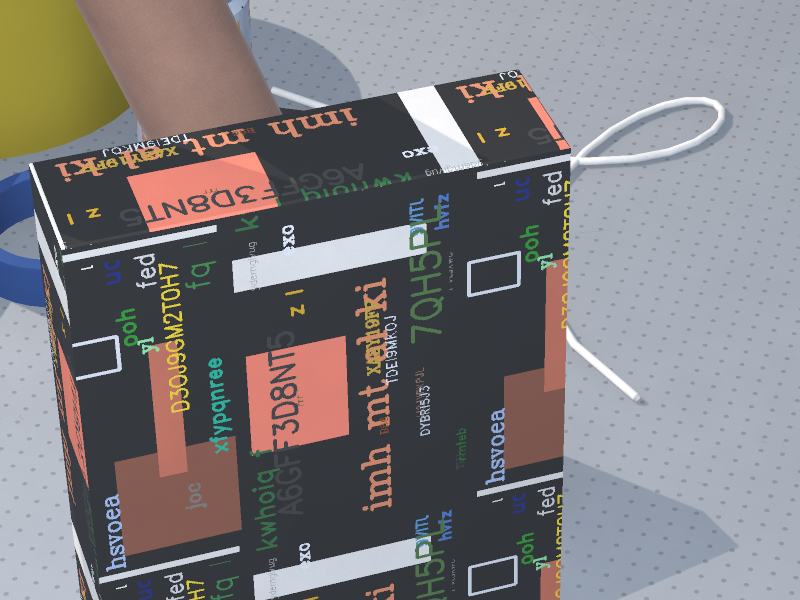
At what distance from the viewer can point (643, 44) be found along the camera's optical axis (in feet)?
5.220

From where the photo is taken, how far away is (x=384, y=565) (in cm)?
110.7

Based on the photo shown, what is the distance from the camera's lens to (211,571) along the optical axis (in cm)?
108.0

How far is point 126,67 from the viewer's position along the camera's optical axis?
41.76 inches

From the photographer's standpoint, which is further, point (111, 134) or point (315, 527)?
point (111, 134)

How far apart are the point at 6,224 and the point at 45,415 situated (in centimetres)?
15.7

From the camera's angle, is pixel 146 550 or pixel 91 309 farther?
pixel 146 550

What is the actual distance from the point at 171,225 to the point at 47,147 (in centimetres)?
55.3

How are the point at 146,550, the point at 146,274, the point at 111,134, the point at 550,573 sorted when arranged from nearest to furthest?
the point at 146,274, the point at 146,550, the point at 550,573, the point at 111,134

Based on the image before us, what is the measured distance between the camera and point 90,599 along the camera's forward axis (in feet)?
3.634

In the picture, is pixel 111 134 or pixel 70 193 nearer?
pixel 70 193

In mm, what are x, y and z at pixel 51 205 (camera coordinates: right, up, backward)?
(-124, 34, -988)

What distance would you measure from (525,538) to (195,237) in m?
0.221

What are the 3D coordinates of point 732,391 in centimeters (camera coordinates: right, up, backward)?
(16.1, -4.4, -134.2)

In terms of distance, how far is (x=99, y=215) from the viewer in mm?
983

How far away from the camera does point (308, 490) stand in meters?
1.071

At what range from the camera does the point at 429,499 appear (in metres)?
1.094

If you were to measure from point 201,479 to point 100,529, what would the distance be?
43 millimetres

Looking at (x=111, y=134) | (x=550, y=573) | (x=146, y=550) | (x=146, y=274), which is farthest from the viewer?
(x=111, y=134)

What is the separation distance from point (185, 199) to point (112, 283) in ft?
0.130

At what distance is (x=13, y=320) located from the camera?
1396 mm

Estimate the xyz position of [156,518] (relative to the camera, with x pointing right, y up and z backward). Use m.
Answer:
(-0.093, -0.083, -1.055)

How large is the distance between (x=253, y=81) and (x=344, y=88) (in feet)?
1.585
